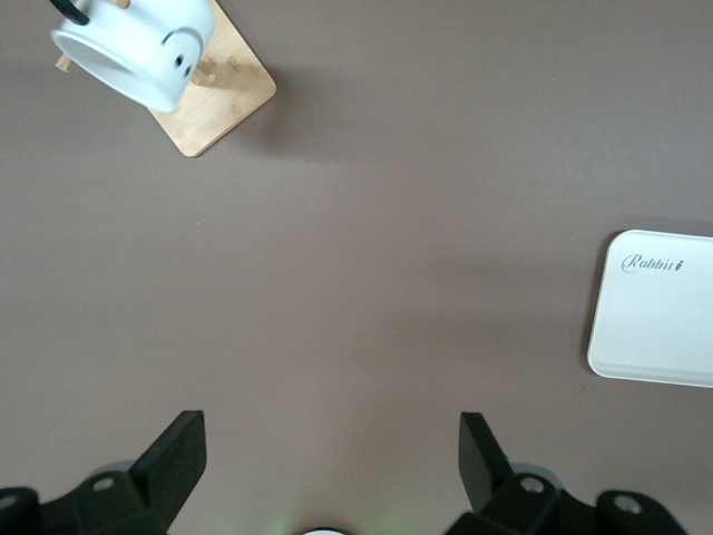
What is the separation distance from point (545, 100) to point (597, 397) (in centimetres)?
44.5

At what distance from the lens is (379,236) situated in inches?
24.40

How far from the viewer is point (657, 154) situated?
0.597m

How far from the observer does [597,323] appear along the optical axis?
2.068 feet

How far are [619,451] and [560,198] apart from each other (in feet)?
1.337

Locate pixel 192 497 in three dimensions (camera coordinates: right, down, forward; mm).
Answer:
(-270, 363, 690)

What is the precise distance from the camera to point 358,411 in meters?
0.663

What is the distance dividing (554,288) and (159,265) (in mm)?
578

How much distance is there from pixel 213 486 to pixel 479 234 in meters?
0.572

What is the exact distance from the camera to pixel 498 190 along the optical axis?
60.8cm

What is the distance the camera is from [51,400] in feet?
2.183

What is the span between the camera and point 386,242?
62.1cm

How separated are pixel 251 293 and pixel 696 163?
0.658 meters

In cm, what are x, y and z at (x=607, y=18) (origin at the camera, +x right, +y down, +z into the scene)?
(33.0, -33.8, 57.1)

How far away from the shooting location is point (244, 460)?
0.678 meters

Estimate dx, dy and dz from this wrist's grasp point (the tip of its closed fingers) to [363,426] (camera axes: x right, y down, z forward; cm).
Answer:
(1.6, 17.6, 50.2)

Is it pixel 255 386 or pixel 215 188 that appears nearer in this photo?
pixel 215 188

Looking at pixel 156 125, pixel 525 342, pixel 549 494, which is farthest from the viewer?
pixel 525 342

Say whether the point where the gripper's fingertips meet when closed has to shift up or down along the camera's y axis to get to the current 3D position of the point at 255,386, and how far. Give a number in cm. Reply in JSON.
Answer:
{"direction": "down", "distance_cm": 11.2}

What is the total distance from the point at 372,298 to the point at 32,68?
567 millimetres

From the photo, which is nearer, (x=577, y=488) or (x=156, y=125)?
(x=156, y=125)

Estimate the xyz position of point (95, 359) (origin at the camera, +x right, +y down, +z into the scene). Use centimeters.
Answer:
(-40.4, 13.3, 65.4)

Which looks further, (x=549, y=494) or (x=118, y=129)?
(x=118, y=129)

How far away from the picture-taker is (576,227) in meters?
0.614

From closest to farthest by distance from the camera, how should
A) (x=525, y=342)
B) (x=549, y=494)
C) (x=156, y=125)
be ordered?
(x=549, y=494) → (x=156, y=125) → (x=525, y=342)

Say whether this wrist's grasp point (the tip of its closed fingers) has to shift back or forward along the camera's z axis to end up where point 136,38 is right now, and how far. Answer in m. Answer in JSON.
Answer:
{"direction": "forward", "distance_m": 0.140}

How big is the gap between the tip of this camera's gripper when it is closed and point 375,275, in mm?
469
